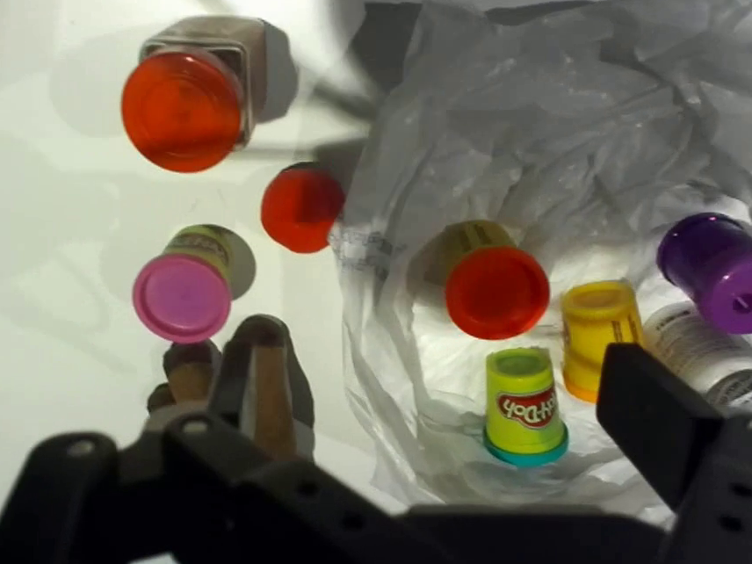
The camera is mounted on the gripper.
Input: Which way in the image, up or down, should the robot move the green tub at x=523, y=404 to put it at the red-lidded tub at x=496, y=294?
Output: up
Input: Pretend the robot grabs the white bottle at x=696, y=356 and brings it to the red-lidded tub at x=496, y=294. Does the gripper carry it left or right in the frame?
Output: left
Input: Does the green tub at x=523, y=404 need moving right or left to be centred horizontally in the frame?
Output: left
